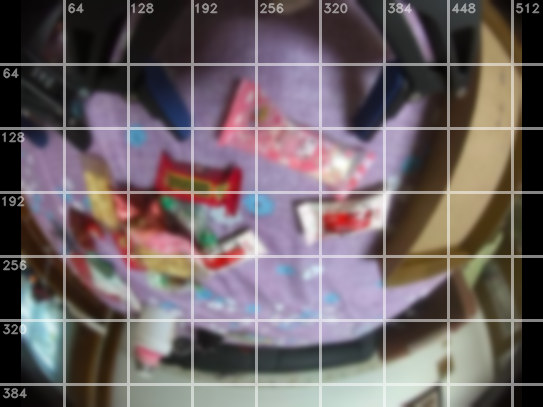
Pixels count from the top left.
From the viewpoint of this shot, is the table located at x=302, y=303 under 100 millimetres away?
No

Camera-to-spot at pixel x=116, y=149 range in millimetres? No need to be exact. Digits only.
113

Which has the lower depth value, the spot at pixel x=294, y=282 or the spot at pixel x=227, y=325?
spot at pixel x=294, y=282

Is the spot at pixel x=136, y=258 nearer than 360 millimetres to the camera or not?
Yes

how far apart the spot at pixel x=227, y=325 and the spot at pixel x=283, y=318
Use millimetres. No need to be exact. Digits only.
141

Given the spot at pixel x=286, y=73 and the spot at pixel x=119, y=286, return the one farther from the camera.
spot at pixel x=119, y=286

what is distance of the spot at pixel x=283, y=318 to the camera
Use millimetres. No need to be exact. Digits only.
294

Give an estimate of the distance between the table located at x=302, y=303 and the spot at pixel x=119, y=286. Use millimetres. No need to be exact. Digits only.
322

